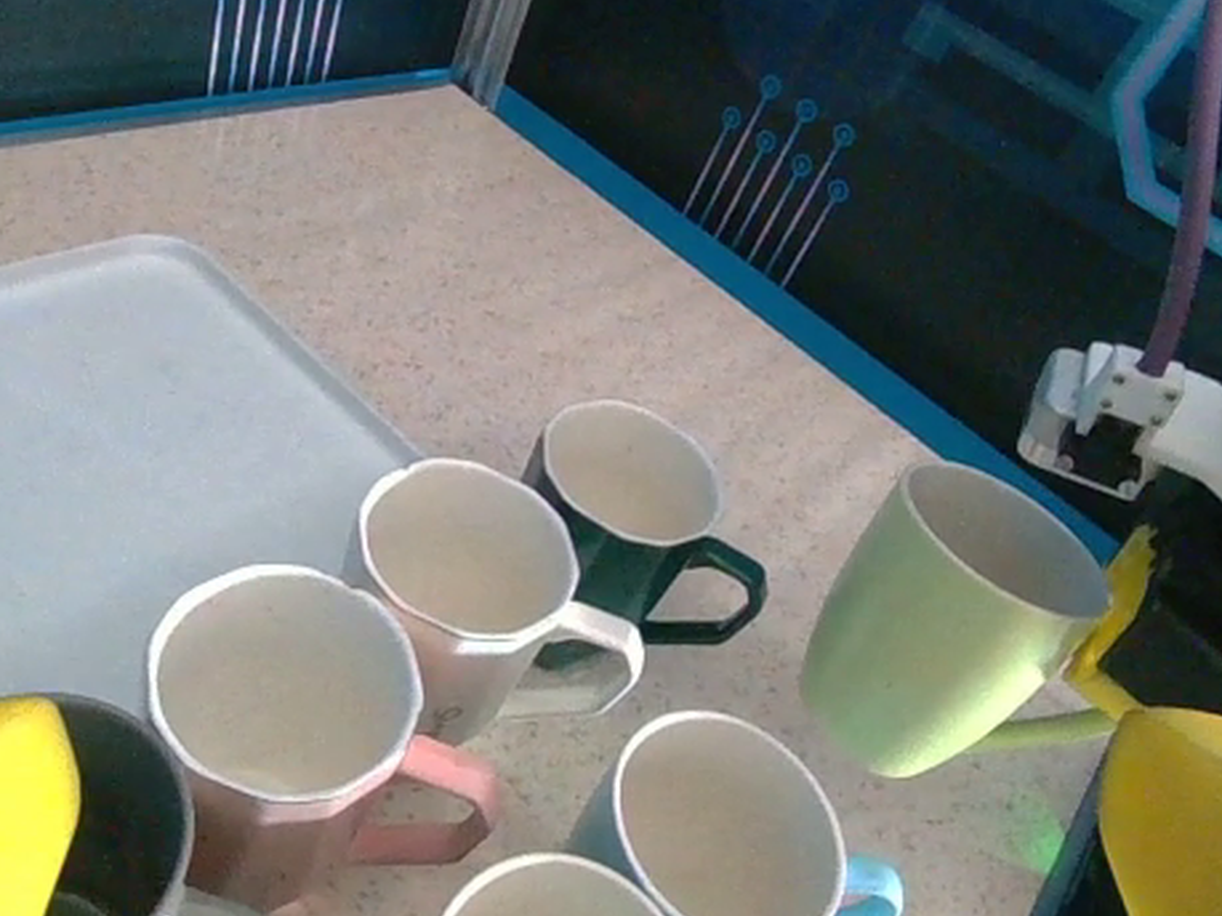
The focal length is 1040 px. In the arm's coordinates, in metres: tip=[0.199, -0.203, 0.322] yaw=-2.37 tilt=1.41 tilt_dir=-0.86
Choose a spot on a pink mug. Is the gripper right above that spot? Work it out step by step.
Pink mug: at (283, 675)
Going straight down, the gripper lands: below the image
Offset right in the image ~ -0.025 m
Offset up in the image ~ 0.165 m
Image right, in the arm's axes = (cos(yaw), sin(yaw)) = (cos(-2.37), sin(-2.37)) = (-0.717, -0.697)
Image up, in the arm's axes = (-sin(yaw), cos(yaw)) = (0.697, -0.717)
Move = offset right * image right + offset up * image up = -0.025 * (-0.717, -0.697) + 0.165 * (0.697, -0.717) = (0.133, -0.101) m
Goal = tip + move = (0.199, -0.203) + (0.133, -0.101) = (0.332, -0.304) m
Length of the move = sqrt(0.133**2 + (-0.101)**2) = 0.167 m
Lined up (within 0.02 m)? 0.167 >= 0.02, so no
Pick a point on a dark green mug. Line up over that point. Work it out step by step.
Dark green mug: at (632, 483)
Going straight down, the gripper lands: below the image
Offset right in the image ~ 0.103 m
Offset up in the image ~ 0.303 m
Image right, in the arm's axes = (cos(yaw), sin(yaw)) = (cos(-2.37), sin(-2.37)) = (-0.717, -0.697)
Image up, in the arm's axes = (-sin(yaw), cos(yaw)) = (0.697, -0.717)
Move = offset right * image right + offset up * image up = 0.103 * (-0.717, -0.697) + 0.303 * (0.697, -0.717) = (0.137, -0.289) m
Goal = tip + move = (0.199, -0.203) + (0.137, -0.289) = (0.336, -0.492) m
Length of the move = sqrt(0.137**2 + (-0.289)**2) = 0.320 m
Already lined up (within 0.02 m)? 0.320 >= 0.02, so no
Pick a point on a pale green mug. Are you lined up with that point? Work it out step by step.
Pale green mug: at (962, 597)
Going straight down, the gripper lands: below the image
Offset right in the image ~ 0.180 m
Offset up in the image ~ 0.181 m
Image right, in the arm's axes = (cos(yaw), sin(yaw)) = (cos(-2.37), sin(-2.37)) = (-0.717, -0.697)
Image up, in the arm's axes = (-sin(yaw), cos(yaw)) = (0.697, -0.717)
Move = offset right * image right + offset up * image up = 0.180 * (-0.717, -0.697) + 0.181 * (0.697, -0.717) = (-0.003, -0.255) m
Goal = tip + move = (0.199, -0.203) + (-0.003, -0.255) = (0.196, -0.458) m
Length of the move = sqrt((-0.003)**2 + (-0.255)**2) = 0.255 m
Lined up (within 0.02 m)? 0.255 >= 0.02, so no
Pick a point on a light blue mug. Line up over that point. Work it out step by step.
Light blue mug: at (709, 810)
Going straight down, the gripper lands: below the image
Offset right in the image ~ 0.136 m
Offset up in the image ~ 0.157 m
Image right, in the arm's axes = (cos(yaw), sin(yaw)) = (cos(-2.37), sin(-2.37)) = (-0.717, -0.697)
Image up, in the arm's axes = (-sin(yaw), cos(yaw)) = (0.697, -0.717)
Move = offset right * image right + offset up * image up = 0.136 * (-0.717, -0.697) + 0.157 * (0.697, -0.717) = (0.012, -0.207) m
Goal = tip + move = (0.199, -0.203) + (0.012, -0.207) = (0.211, -0.410) m
Length of the move = sqrt(0.012**2 + (-0.207)**2) = 0.207 m
Already lined up (within 0.02 m)? 0.207 >= 0.02, so no
